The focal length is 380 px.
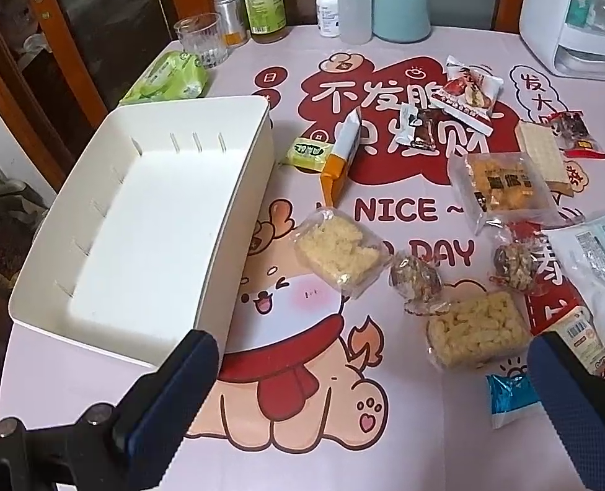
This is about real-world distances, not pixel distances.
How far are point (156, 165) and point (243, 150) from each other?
0.134m

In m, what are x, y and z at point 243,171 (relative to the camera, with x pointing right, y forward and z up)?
(-0.058, 0.364, 0.071)

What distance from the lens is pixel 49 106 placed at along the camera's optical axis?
108.7 cm

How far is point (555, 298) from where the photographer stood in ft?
1.080

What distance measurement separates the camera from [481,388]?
11.82 inches

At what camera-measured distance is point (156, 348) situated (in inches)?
14.59

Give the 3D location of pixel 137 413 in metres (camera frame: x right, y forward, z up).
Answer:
(-0.040, 0.077, -0.039)

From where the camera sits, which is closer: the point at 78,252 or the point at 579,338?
the point at 579,338

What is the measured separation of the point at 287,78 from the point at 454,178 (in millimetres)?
341

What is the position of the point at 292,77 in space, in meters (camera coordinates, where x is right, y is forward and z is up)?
(-0.023, 0.585, 0.273)

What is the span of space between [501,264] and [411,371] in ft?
0.444

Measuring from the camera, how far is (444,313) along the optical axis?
0.312m

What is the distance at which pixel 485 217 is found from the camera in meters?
0.356

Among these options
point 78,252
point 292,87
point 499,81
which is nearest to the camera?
point 78,252

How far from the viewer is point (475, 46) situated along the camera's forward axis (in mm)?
587

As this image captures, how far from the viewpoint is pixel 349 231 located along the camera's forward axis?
37.7cm

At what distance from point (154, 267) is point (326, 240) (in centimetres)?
20.6

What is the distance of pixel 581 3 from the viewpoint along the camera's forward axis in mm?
396

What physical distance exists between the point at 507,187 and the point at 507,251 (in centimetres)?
7.8

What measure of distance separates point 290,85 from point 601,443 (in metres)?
0.603

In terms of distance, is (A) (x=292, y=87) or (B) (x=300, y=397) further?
(A) (x=292, y=87)

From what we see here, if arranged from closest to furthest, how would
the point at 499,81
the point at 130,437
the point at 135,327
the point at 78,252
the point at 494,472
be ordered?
the point at 130,437
the point at 494,472
the point at 135,327
the point at 78,252
the point at 499,81

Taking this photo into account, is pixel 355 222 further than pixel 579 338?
Yes
